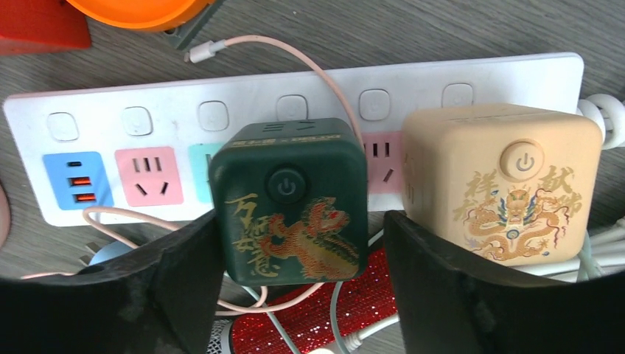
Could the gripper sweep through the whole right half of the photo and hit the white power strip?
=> No
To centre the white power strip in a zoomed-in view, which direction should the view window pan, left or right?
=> Left
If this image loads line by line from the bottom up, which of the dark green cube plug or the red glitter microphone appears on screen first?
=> The red glitter microphone
